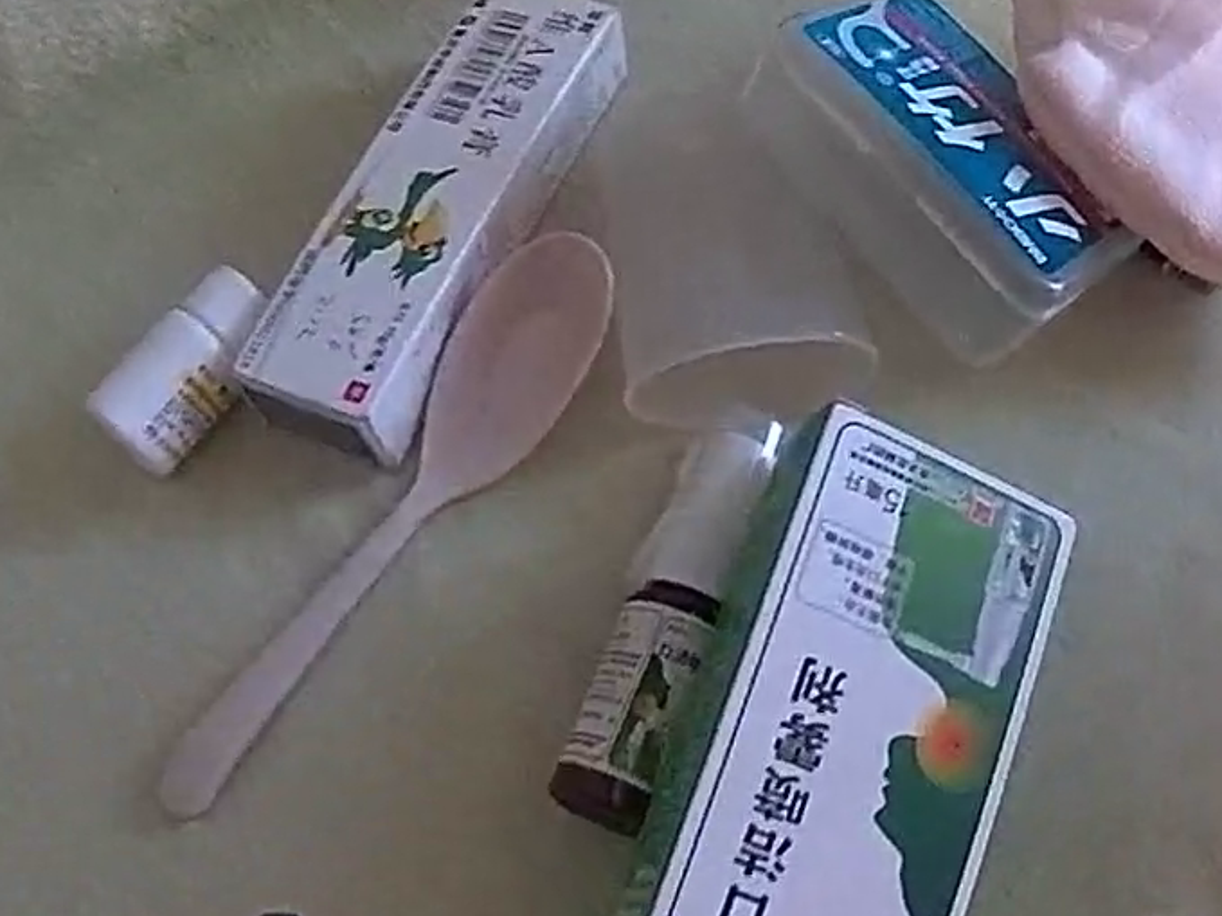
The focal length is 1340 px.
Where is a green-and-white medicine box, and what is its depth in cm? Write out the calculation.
Position in the image: (846, 731)
Edge pixels: (699, 690), (1005, 792)
Span in pixels = √((1005 - 699)² + (792 - 690)²) = 323 px
Physical span ≈ 6.0 cm
Depth = focal length · physical span / span in pixels = 1340 · 6.0 / 323 = 24.9 cm
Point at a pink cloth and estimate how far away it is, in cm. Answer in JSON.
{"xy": [1197, 108], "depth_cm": 27.3}
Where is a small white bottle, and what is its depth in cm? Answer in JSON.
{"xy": [171, 368], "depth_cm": 29.0}
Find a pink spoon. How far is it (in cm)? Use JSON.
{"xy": [440, 472], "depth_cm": 30.0}
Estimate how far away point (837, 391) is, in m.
0.302
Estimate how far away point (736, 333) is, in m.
0.281
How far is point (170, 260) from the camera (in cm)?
33.4
